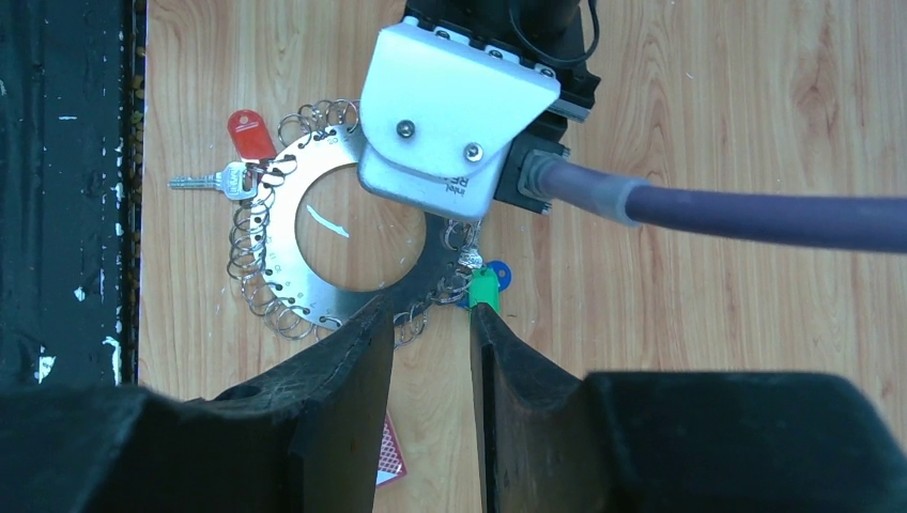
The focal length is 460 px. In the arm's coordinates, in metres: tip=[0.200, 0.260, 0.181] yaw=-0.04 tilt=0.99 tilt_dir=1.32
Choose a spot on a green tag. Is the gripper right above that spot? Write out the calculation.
Green tag: pixel (482, 288)
Spot straight below the gripper: (369, 301)
Gap right in the picture ~ 0.078 m
Gap up in the picture ~ 0.009 m
Picture right, in the arm's axes = (cos(yaw), sin(yaw)) = (cos(-0.04), sin(-0.04)) = (0.999, -0.040)
Picture up, in the arm's axes = (-sin(yaw), cos(yaw)) = (0.040, 0.999)
Move = gap right * picture right + gap up * picture up = 0.078 * (0.999, -0.040) + 0.009 * (0.040, 0.999) = (0.078, 0.006) m
New position = tip + move = (0.200, 0.260) + (0.078, 0.006) = (0.278, 0.266) m
Distance to move = sqrt(0.078**2 + 0.006**2) = 0.078 m
Lined up (within 0.02 m)? 0.078 >= 0.02, so no
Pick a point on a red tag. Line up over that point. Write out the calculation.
Red tag: pixel (247, 127)
Spot straight below the gripper: (369, 301)
Gap right in the picture ~ -0.079 m
Gap up in the picture ~ 0.113 m
Picture right, in the arm's axes = (cos(yaw), sin(yaw)) = (cos(-0.04), sin(-0.04)) = (0.999, -0.040)
Picture up, in the arm's axes = (-sin(yaw), cos(yaw)) = (0.040, 0.999)
Move = gap right * picture right + gap up * picture up = -0.079 * (0.999, -0.040) + 0.113 * (0.040, 0.999) = (-0.074, 0.116) m
New position = tip + move = (0.200, 0.260) + (-0.074, 0.116) = (0.126, 0.376) m
Distance to move = sqrt((-0.074)**2 + 0.116**2) = 0.138 m
Lined up to begin with (within 0.02 m)? 0.138 >= 0.02, so no
